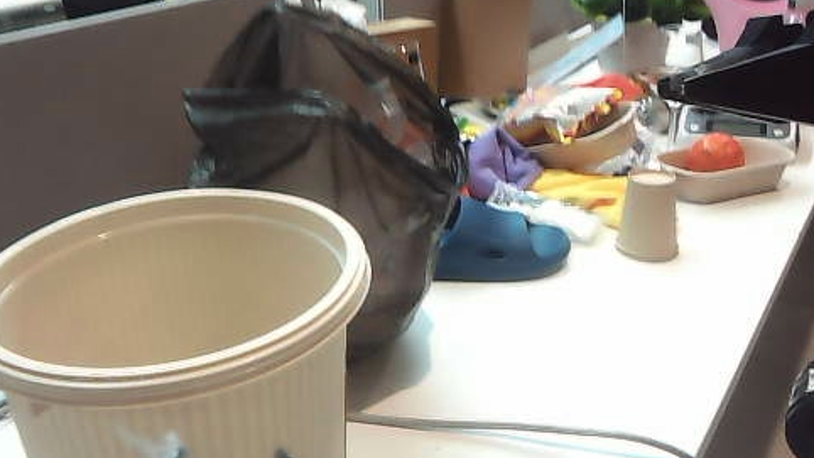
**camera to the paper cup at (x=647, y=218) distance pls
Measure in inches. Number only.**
37

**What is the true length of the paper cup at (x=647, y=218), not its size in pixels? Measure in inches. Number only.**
4

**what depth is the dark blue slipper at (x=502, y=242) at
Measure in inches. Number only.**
37

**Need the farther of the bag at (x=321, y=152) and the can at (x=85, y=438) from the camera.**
bag

